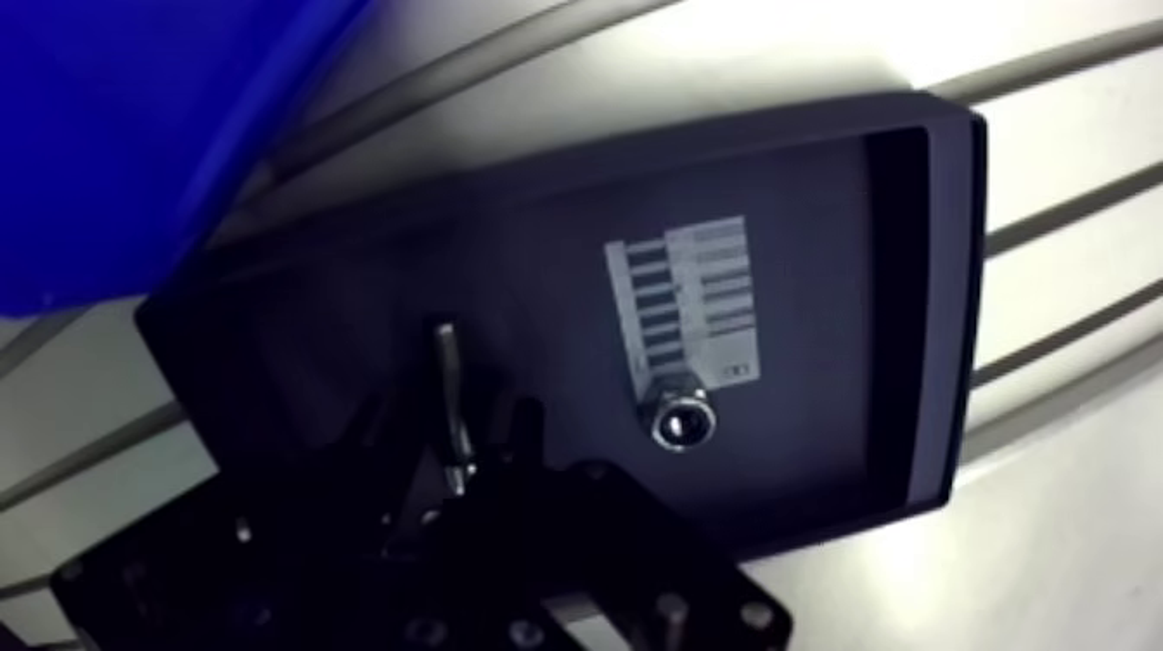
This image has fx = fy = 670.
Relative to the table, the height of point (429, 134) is 0.000 m.
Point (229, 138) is 0.035 m above the table.
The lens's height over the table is 0.160 m.
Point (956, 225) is 0.026 m above the table.
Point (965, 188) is 0.026 m above the table.
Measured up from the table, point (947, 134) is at 0.027 m.
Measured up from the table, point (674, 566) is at 0.087 m.
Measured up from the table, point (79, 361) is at 0.000 m.
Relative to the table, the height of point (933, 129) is 0.027 m.
